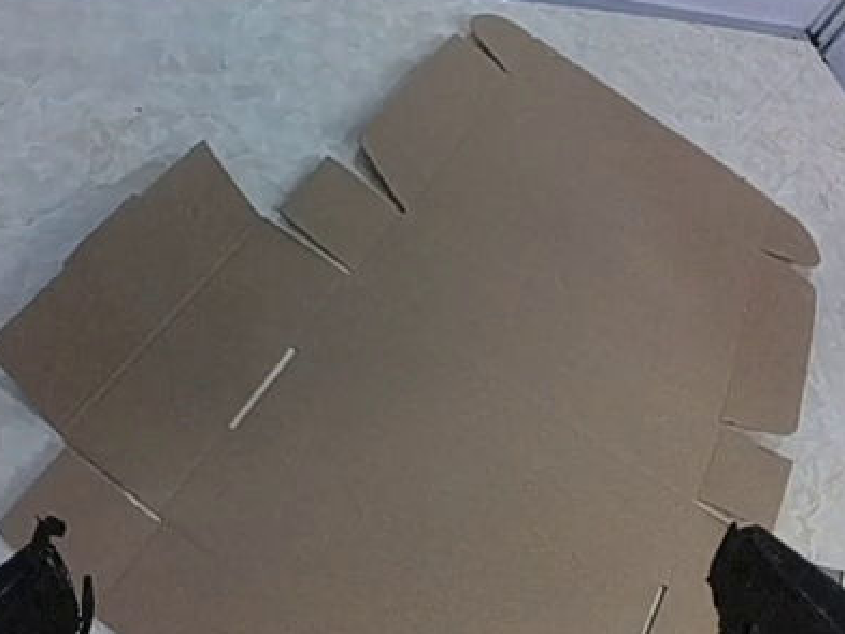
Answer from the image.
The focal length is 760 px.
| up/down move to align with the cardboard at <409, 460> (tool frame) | down: 20.6 centimeters |
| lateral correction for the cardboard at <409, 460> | right: 1.3 centimeters |
